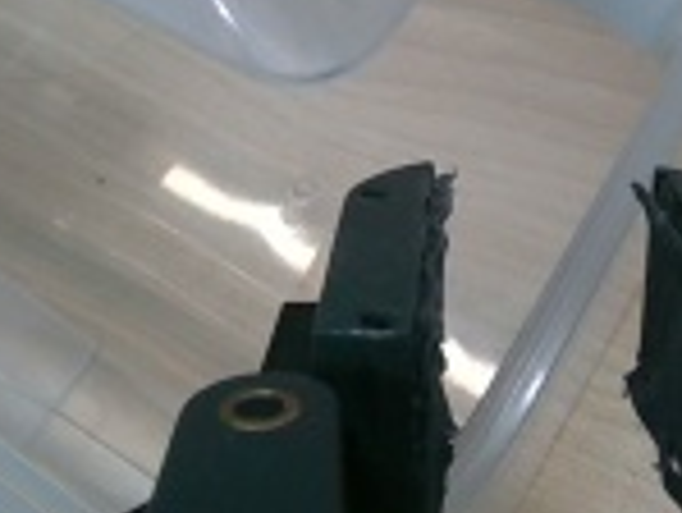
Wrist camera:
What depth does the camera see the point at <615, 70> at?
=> approximately 22.1 cm
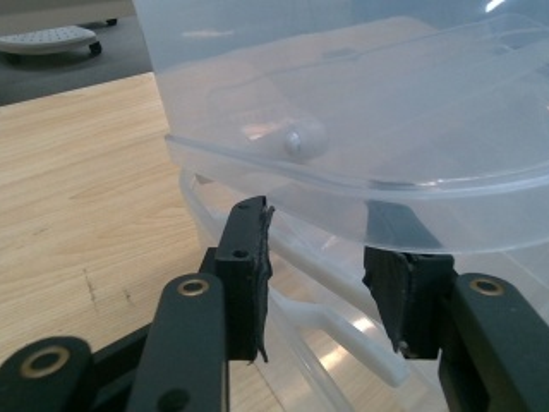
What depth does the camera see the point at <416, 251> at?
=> approximately 7.9 cm
